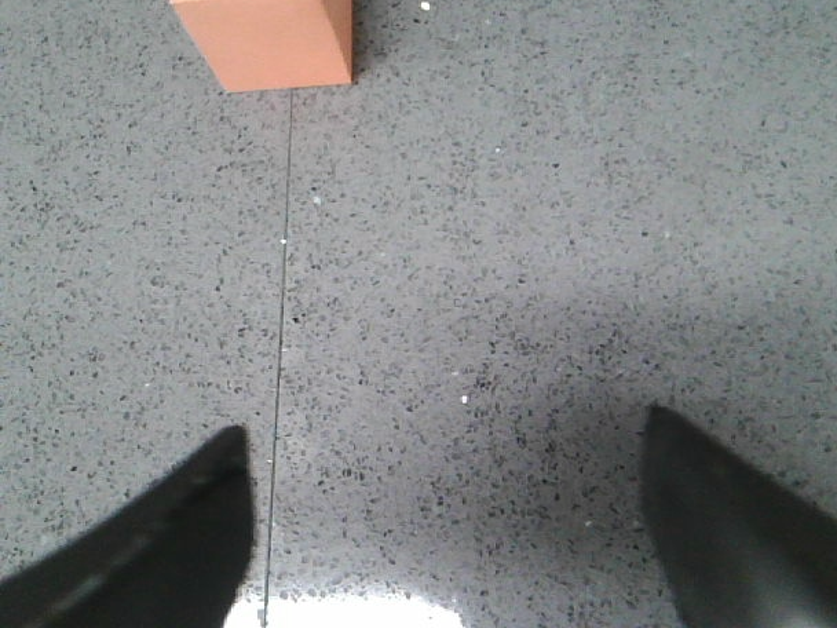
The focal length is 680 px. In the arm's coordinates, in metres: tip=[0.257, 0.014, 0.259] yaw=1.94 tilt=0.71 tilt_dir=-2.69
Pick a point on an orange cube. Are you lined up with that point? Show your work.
Orange cube: at (270, 28)
Going straight down, the gripper lands at: (480, 502)
Gap right in the picture ≈ -0.078 m
Gap up in the picture ≈ 0.187 m
Picture right, in the arm's axes = (cos(yaw), sin(yaw)) = (cos(1.94), sin(1.94)) = (-0.361, 0.933)
Picture up, in the arm's axes = (-sin(yaw), cos(yaw)) = (-0.933, -0.361)
Move = gap right · picture right + gap up · picture up = -0.078 · (-0.361, 0.933) + 0.187 · (-0.933, -0.361) = (-0.146, -0.140) m
New position = tip + move = (0.257, 0.014) + (-0.146, -0.140) = (0.111, -0.126) m
Length of the move = √((-0.146)² + (-0.140)²) = 0.202 m
Lined up (within 0.02 m)? 0.202 ≥ 0.02, so no
